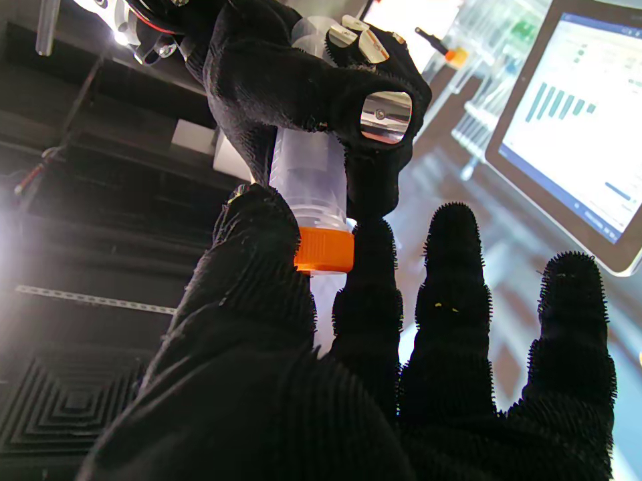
Input: What depth does the camera see the point at (510,83) at? Answer in metres.
Output: 0.77 m
Input: depth of the point at (23,400)
Answer in metres.
Output: 1.77 m
Input: Compute the norm of the vector from the point at (44,262) to the point at (449,71). Answer in metres.
Output: 3.04 m
Input: So how far away from us is the point at (492,71) in this picture? Answer in metres.
Output: 0.82 m
Input: From the point at (510,83), how far is the point at (198,190)? Answer in metres.
Output: 3.49 m
Input: What's the additional depth of the point at (198,190) compared with the point at (449,71)? Answer in metres.
Output: 2.92 m
